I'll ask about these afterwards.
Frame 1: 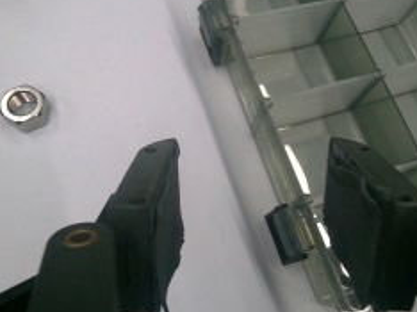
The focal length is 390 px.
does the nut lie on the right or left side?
Left.

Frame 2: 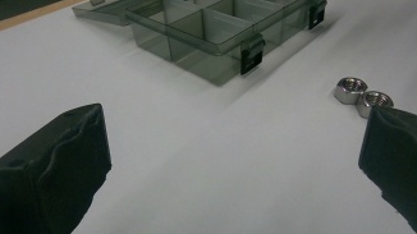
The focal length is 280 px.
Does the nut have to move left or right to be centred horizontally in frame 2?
Left.

